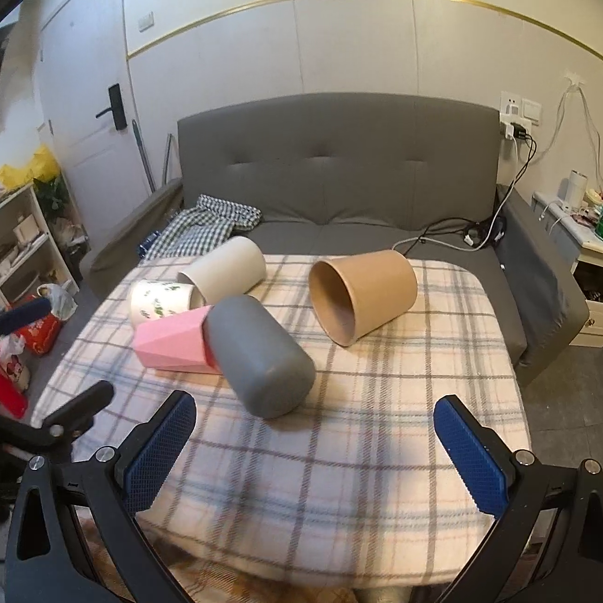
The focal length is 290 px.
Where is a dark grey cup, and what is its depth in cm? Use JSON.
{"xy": [271, 373], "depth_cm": 20.3}
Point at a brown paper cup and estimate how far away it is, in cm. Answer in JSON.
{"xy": [363, 291], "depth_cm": 24.9}
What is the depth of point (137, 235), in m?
0.846
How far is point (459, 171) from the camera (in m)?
0.732
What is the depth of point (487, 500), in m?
0.058
